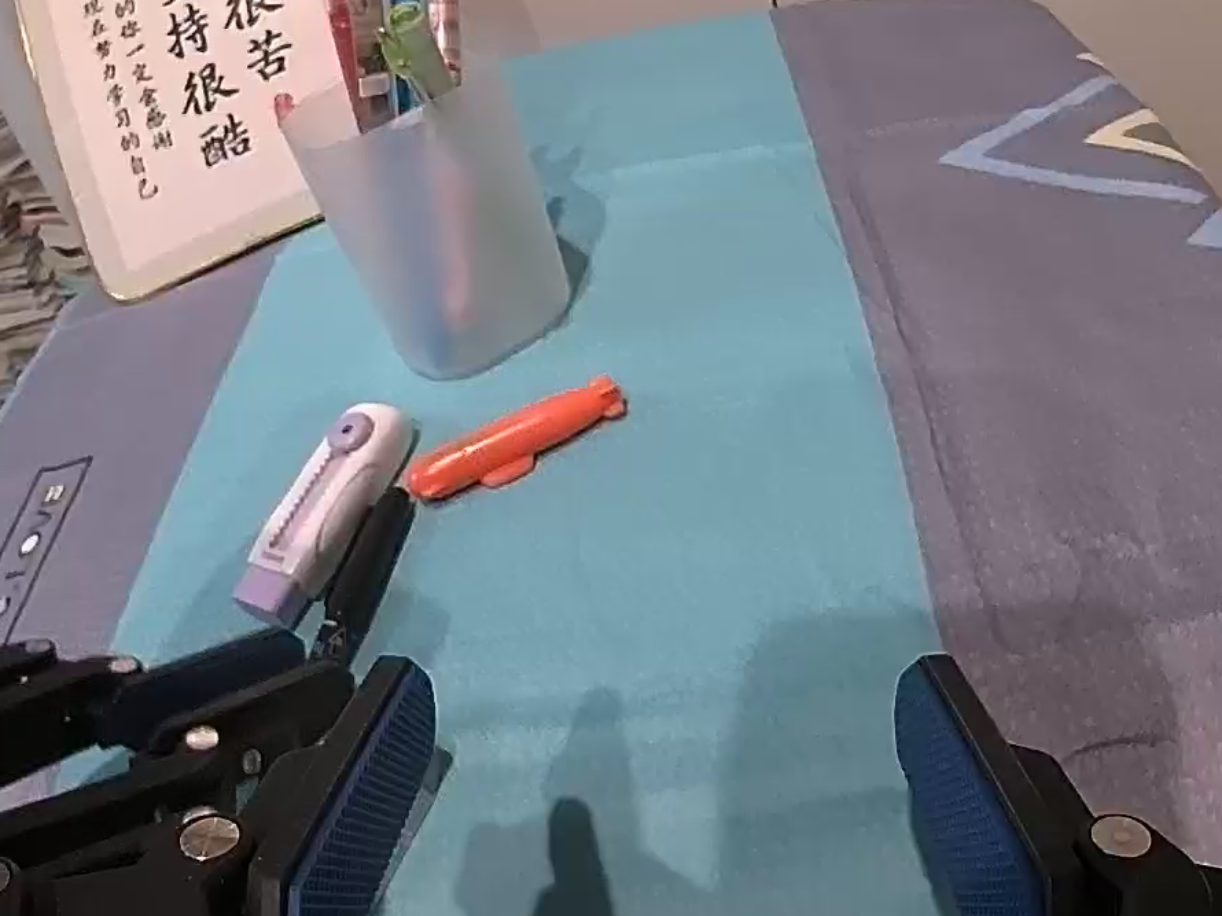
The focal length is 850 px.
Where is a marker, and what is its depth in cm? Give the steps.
Position in the image: (519, 437)
Opposite edges: (409, 494), (624, 396)
Span in the image = sqrt((624 - 409)^2 + (494 - 396)^2) = 236 px
Real span: about 7.0 cm
Distance from the camera = focal length * real span / span in the image = 850 * 7.0 / 236 = 25.2 cm
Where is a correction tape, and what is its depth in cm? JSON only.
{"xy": [327, 512], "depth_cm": 23.2}
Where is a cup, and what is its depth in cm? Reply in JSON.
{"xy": [444, 238], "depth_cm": 24.5}
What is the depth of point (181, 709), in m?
0.166
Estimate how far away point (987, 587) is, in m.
0.189
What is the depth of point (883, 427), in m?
0.230
